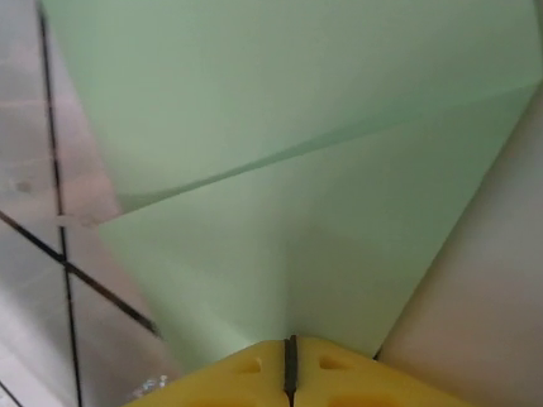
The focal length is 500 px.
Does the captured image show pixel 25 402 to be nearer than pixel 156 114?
No

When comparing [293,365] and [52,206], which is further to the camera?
[52,206]

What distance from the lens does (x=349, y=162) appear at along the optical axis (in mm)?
77

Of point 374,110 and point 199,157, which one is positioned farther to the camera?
point 199,157

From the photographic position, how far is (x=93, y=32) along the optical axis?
0.111 metres

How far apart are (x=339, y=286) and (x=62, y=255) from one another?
0.334ft

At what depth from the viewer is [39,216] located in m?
0.156

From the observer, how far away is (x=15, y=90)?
14.3cm

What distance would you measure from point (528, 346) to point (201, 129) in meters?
0.066

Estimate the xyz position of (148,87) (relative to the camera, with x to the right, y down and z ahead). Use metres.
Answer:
(-0.026, -0.024, 0.104)

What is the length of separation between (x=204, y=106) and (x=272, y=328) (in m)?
0.045

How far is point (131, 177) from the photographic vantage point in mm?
118

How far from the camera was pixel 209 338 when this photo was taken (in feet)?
0.377

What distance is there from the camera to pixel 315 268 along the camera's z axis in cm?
8.8

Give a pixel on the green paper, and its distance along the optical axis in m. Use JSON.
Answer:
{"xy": [281, 65], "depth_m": 0.081}

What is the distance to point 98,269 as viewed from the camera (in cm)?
14.2

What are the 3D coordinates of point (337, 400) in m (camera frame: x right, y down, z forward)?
(0.009, 0.027, 0.070)

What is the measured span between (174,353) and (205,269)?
1.29 inches
